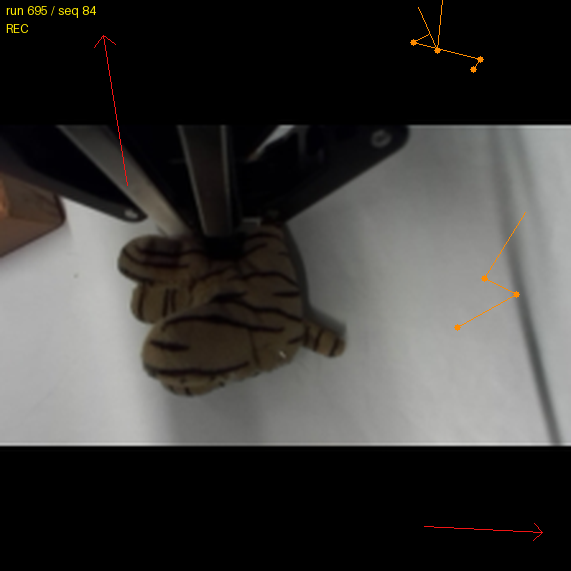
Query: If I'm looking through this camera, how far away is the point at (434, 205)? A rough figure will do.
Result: around 16 cm
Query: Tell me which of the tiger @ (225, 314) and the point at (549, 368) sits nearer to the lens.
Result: the tiger @ (225, 314)
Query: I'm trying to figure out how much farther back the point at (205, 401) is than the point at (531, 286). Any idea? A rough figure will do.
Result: around 3 cm
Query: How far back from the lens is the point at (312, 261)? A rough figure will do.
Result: around 18 cm
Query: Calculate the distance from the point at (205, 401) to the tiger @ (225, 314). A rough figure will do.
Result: around 9 cm
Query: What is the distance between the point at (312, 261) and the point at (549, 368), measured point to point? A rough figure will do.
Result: around 13 cm
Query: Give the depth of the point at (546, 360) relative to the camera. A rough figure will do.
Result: around 16 cm
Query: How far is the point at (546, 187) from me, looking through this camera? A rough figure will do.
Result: around 15 cm
